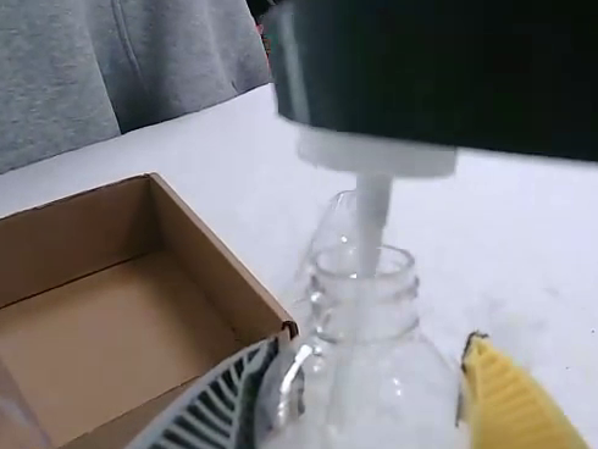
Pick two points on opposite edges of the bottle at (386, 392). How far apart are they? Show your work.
True span ≈ 3.9 cm
Endpoints: (260, 392), (460, 392)
Apparent span = 460 - 260 = 200 px
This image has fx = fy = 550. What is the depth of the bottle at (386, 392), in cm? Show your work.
Depth = focal length × true span / apparent span = 550 × 3.9 / 200 = 10.7 cm
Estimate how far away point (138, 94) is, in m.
0.495
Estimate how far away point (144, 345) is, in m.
0.272
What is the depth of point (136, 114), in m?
0.496
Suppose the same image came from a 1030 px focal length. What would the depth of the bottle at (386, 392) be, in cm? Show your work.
Depth = focal length × true span / apparent span = 1030 × 3.9 / 200 = 20.1 cm
